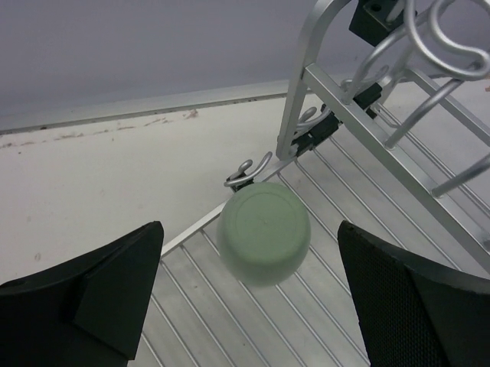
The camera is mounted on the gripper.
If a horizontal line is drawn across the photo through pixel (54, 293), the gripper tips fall above it.
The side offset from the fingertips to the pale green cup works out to 0.9cm right.
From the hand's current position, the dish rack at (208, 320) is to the left.
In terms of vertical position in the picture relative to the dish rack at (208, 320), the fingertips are further up.
